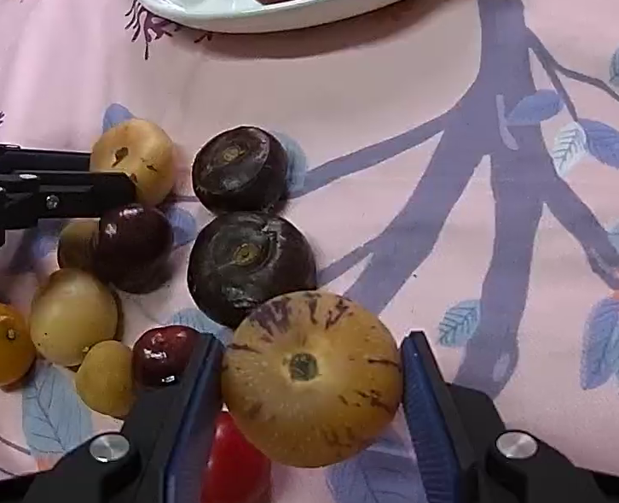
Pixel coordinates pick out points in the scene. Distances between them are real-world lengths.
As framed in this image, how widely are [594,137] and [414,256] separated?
8.8 centimetres

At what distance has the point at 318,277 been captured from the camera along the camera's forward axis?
19.3 cm

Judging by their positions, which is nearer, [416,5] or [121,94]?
[416,5]

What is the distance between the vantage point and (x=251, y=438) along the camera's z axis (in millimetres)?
112

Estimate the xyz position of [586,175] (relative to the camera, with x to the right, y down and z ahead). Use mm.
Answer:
(104, -27, 175)

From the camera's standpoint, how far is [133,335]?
202 millimetres

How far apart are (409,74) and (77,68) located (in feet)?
0.79

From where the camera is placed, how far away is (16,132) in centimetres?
31.2

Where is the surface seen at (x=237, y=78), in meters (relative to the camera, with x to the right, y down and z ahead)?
(-0.038, -0.090, 0.263)

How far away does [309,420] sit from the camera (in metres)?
0.10

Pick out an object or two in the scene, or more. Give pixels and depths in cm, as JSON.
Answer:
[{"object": "yellow purple-striped melon", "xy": [310, 390], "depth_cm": 10.6}, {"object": "red tomato", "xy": [232, 464], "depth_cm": 14.3}, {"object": "large pale orange fruit", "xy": [135, 157], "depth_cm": 22.0}]

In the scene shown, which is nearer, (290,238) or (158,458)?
(158,458)

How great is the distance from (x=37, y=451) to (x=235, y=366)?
0.447 ft

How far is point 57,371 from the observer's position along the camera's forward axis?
0.20 m

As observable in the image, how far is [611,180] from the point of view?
17.1 cm

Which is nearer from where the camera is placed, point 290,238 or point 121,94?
point 290,238

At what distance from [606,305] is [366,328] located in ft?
0.30

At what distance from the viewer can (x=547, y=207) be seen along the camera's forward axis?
0.575 feet
